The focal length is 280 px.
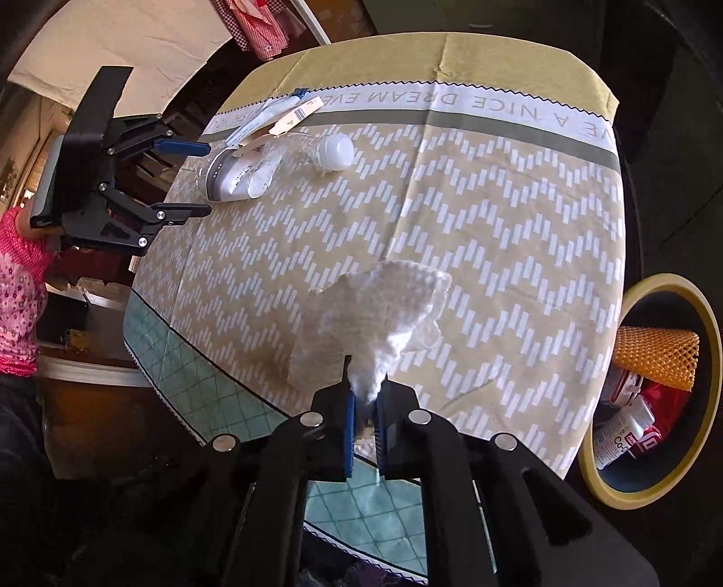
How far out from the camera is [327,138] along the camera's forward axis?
19.9 centimetres

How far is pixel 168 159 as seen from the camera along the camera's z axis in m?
1.965

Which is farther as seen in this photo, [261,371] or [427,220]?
[261,371]

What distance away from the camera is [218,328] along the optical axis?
247 mm

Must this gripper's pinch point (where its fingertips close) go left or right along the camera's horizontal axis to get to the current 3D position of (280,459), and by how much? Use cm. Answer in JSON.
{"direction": "left", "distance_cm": 2.1}

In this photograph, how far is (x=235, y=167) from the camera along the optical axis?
0.233 meters

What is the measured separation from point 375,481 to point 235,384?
14.6 centimetres

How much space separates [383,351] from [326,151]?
173mm

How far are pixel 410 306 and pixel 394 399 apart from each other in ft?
0.114

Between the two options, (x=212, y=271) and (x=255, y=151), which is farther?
(x=212, y=271)

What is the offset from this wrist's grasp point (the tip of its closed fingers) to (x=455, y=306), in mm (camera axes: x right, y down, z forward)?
(61, -31, 43)

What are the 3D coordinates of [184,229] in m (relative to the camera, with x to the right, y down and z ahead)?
(-0.237, -0.092, 0.315)

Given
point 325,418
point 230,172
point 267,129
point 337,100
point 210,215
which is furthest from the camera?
point 210,215

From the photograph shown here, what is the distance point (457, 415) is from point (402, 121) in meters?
0.248

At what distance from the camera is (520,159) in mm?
173

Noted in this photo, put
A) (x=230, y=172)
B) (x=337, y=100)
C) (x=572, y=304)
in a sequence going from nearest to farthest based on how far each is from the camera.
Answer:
(x=572, y=304) < (x=230, y=172) < (x=337, y=100)

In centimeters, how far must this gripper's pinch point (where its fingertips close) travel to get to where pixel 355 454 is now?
8.5

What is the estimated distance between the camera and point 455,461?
56mm

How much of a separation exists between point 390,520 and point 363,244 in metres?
0.209

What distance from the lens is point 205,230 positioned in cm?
28.9

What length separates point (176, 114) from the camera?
151.0cm

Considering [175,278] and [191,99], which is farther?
[191,99]

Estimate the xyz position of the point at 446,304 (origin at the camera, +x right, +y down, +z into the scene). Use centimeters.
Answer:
(5.6, 0.4, 17.5)

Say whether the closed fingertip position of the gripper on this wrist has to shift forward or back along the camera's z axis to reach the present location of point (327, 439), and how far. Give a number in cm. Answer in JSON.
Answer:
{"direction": "back", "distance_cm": 5.6}

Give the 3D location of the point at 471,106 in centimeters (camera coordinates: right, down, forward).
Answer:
(10.4, -17.8, 19.8)

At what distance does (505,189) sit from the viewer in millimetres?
174

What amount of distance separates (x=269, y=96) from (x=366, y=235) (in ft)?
1.005
